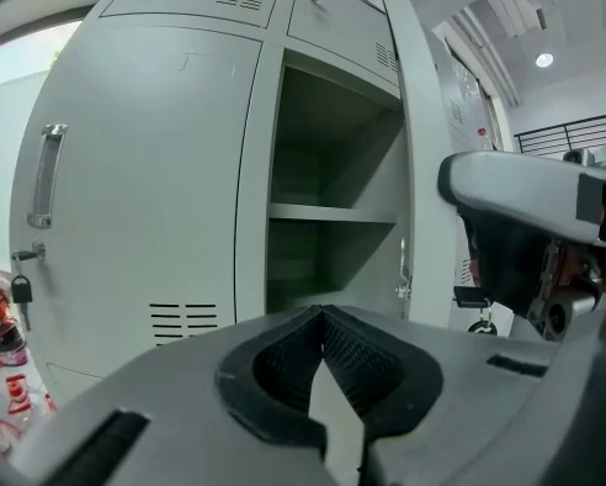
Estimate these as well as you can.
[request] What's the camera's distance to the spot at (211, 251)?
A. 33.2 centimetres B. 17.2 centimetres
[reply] B
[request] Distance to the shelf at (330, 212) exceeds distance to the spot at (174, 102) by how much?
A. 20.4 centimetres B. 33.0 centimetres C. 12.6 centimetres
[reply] C
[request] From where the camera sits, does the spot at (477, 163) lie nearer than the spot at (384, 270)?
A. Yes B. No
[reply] A
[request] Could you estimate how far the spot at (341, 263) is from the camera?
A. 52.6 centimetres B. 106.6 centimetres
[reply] A
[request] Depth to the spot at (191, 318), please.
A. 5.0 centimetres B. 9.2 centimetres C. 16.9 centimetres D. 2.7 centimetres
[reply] C
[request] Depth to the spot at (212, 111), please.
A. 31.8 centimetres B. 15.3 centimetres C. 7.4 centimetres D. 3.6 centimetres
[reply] B
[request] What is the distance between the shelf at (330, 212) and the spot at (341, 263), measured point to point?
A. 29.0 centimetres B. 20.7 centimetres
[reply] A
